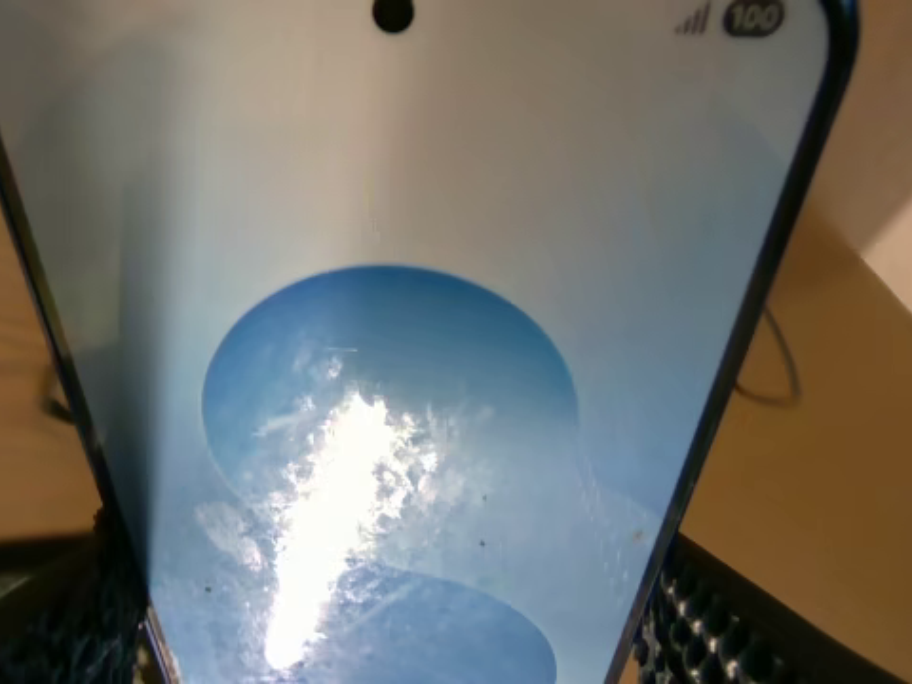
1. Depth of the phone at (399, 219) from the viewer? (in mm)
64
2. Move the jaws to point at the phone at (399, 219): how far each way? (in mm)
right 2; up 56
